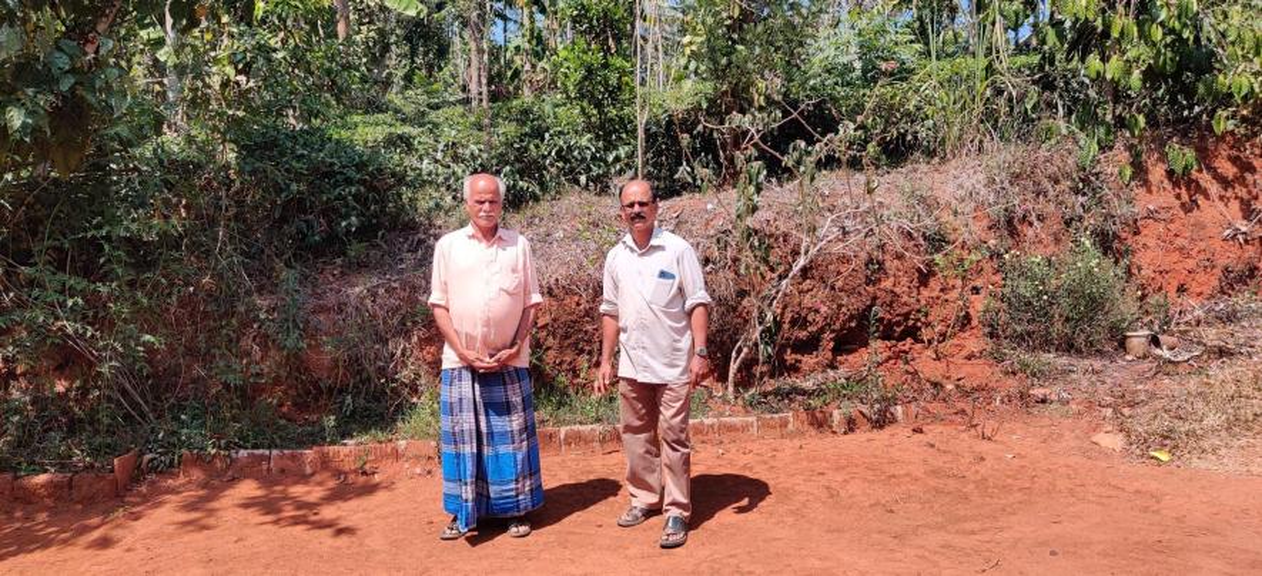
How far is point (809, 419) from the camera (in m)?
5.78
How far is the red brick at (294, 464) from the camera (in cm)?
532.4
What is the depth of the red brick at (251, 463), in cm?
532.4
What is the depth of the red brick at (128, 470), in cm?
512.9
